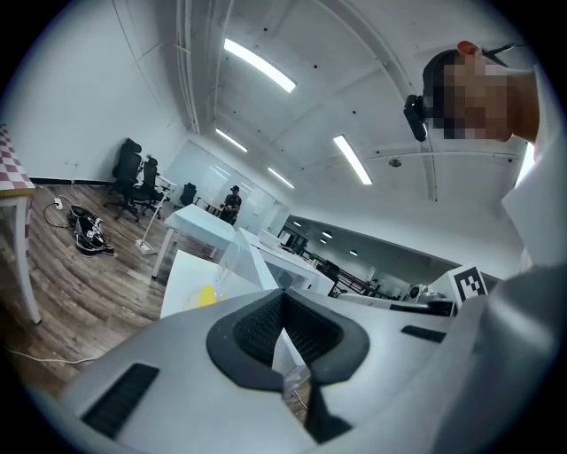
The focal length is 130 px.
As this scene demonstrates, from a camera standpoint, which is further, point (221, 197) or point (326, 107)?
point (221, 197)

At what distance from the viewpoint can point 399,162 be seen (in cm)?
151.8

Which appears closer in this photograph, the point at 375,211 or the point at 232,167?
the point at 375,211

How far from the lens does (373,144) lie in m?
2.33

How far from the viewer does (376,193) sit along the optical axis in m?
3.30

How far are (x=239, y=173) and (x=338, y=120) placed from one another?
404.5cm

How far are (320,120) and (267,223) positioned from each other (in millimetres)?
4310

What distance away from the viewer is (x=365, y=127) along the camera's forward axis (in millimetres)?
2098

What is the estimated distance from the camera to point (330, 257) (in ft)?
17.03

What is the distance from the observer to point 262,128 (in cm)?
398.8

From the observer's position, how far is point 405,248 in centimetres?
235.1

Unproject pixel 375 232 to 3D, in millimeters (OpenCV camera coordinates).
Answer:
(2378, 217, 3029)

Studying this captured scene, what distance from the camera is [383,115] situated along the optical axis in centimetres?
162.8

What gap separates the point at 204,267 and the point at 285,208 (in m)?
5.66

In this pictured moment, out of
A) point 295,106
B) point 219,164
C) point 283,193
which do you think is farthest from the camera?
point 283,193

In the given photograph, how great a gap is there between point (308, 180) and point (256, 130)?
2898 millimetres

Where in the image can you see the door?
[244,258]

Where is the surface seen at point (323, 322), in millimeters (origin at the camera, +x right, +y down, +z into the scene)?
(22, 53, 61)
